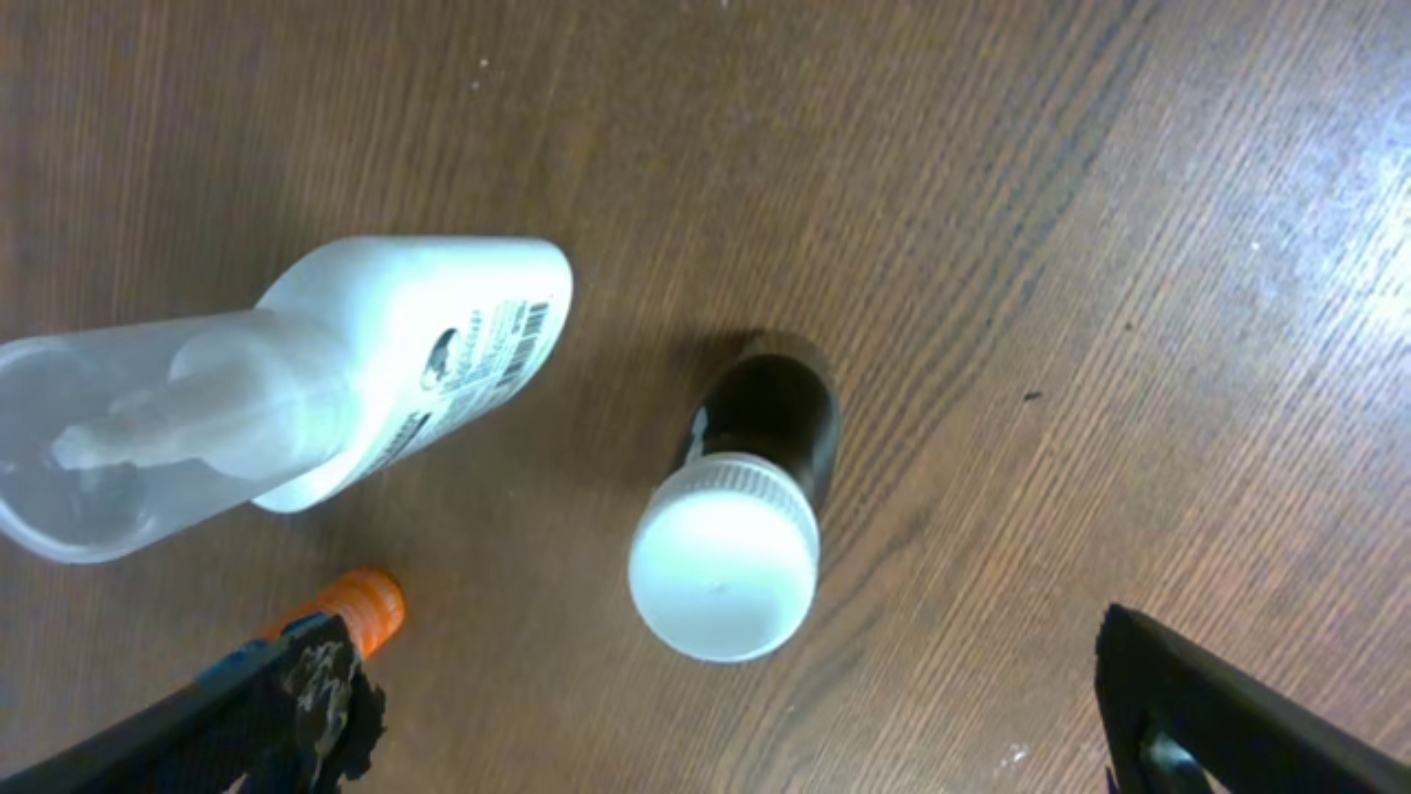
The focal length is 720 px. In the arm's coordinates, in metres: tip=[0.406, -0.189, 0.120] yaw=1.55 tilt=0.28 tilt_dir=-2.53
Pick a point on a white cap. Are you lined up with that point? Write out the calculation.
White cap: at (739, 528)
Spot straight below the gripper: (716, 600)
Gap right in the picture ≈ 0.004 m
Gap up in the picture ≈ 0.012 m
Picture right, in the arm's axes = (cos(yaw), sin(yaw)) = (cos(1.55), sin(1.55)) = (0.021, 1.000)
Picture up, in the arm's axes = (-sin(yaw), cos(yaw)) = (-1.000, 0.021)
Move = gap right * picture right + gap up * picture up = 0.004 * (0.021, 1.000) + 0.012 * (-1.000, 0.021) = (-0.012, 0.004) m
New position = tip + move = (0.406, -0.189) + (-0.012, 0.004) = (0.394, -0.185) m
Distance to move = sqrt((-0.012)^2 + 0.004^2) = 0.013 m
Lined up (within 0.02 m)? 0.013 < 0.02, so yes
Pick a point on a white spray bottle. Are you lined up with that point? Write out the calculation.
White spray bottle: at (309, 393)
Spot straight below the gripper: (716, 600)
Gap right in the picture ≈ -0.070 m
Gap up in the picture ≈ 0.029 m
Picture right, in the arm's axes = (cos(yaw), sin(yaw)) = (cos(1.55), sin(1.55)) = (0.021, 1.000)
Picture up, in the arm's axes = (-sin(yaw), cos(yaw)) = (-1.000, 0.021)
Move = gap right * picture right + gap up * picture up = -0.070 * (0.021, 1.000) + 0.029 * (-1.000, 0.021) = (-0.030, -0.069) m
New position = tip + move = (0.406, -0.189) + (-0.030, -0.069) = (0.376, -0.258) m
Distance to move = sqrt((-0.030)^2 + (-0.069)^2) = 0.075 m
Lined up (within 0.02 m)? 0.075 >= 0.02, so no
